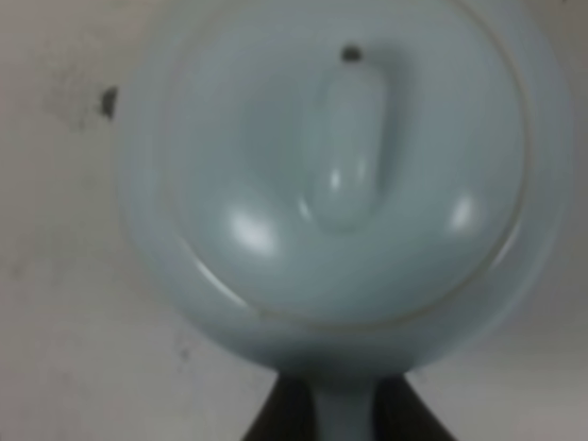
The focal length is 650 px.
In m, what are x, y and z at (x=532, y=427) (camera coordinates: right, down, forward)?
(0.064, 0.055, 0.173)

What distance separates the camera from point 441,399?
17.7 cm

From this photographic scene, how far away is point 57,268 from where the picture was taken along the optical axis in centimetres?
19.5

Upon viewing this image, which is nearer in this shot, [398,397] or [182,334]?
[398,397]

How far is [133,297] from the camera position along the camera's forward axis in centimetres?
19.1

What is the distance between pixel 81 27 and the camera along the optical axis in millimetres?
192

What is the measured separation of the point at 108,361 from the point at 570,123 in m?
0.145

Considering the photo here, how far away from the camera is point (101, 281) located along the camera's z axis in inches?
7.58

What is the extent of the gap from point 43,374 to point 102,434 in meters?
0.025

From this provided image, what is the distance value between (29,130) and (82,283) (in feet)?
0.158

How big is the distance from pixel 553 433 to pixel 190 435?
10.0 centimetres

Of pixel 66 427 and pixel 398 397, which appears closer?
pixel 398 397

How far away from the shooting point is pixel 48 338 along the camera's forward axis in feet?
0.641

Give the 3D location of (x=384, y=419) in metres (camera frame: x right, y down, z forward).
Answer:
(0.014, 0.030, 0.099)

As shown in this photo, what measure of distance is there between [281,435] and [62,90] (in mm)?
139

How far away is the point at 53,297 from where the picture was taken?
195 millimetres

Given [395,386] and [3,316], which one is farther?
[3,316]

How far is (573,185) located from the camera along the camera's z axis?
0.169 m

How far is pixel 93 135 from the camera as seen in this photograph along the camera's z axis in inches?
7.57

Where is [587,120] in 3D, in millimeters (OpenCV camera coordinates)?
(77, -26, 169)
